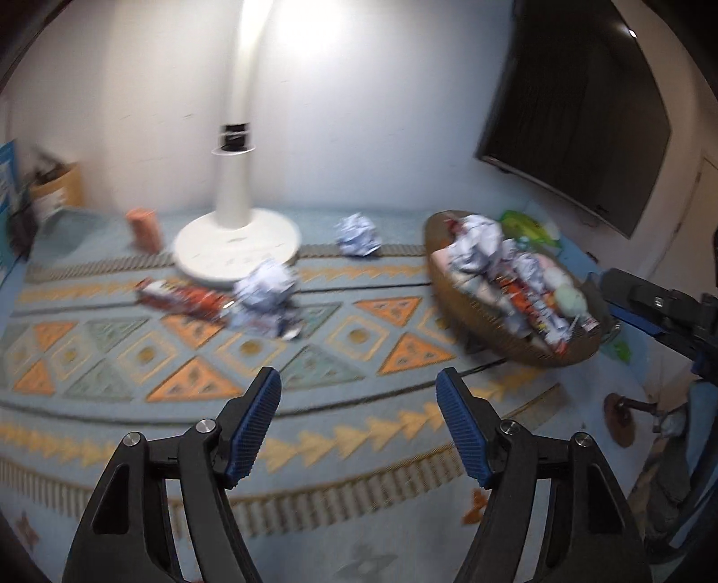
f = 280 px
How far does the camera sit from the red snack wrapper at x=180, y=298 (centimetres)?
22.2 centimeters
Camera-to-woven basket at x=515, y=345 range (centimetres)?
20.4 centimeters
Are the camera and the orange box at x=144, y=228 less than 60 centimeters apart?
yep
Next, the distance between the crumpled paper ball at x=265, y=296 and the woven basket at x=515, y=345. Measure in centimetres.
21.8 centimeters
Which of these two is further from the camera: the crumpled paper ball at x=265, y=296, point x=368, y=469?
the crumpled paper ball at x=265, y=296
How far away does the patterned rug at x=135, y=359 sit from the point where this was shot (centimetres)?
18.1 centimeters
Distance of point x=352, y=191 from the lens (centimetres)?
42.7 centimeters
